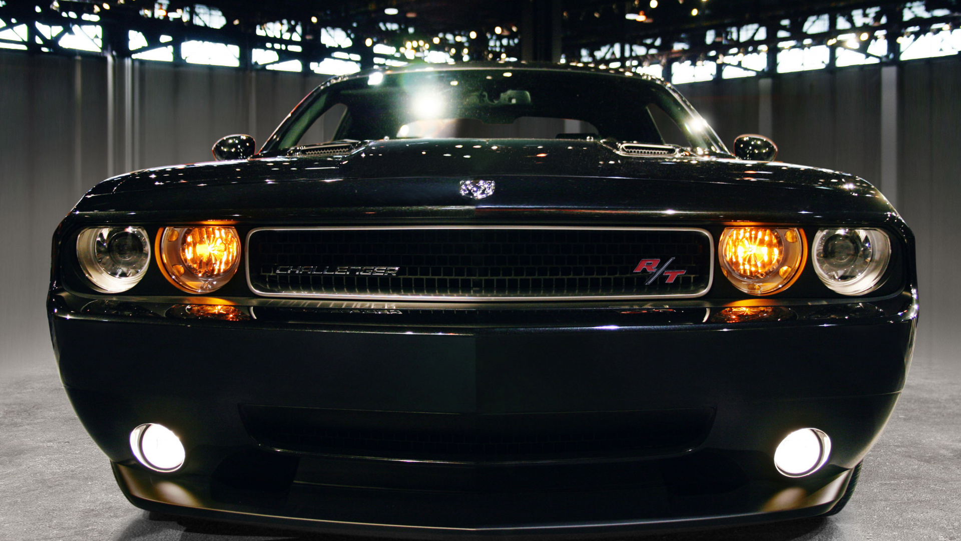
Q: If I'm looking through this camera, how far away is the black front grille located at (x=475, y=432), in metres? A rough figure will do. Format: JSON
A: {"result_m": 2.1}
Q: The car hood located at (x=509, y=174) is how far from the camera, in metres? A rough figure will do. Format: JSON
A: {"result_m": 2.2}
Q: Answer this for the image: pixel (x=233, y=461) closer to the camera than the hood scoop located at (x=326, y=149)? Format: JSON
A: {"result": true}
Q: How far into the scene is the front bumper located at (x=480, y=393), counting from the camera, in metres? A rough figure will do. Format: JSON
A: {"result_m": 2.0}
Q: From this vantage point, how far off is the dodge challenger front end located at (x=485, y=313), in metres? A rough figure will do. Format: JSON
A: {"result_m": 2.1}
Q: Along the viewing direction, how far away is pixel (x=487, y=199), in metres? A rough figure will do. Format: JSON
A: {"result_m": 2.1}
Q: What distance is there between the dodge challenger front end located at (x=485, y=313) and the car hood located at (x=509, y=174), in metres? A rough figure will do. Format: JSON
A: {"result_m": 0.3}
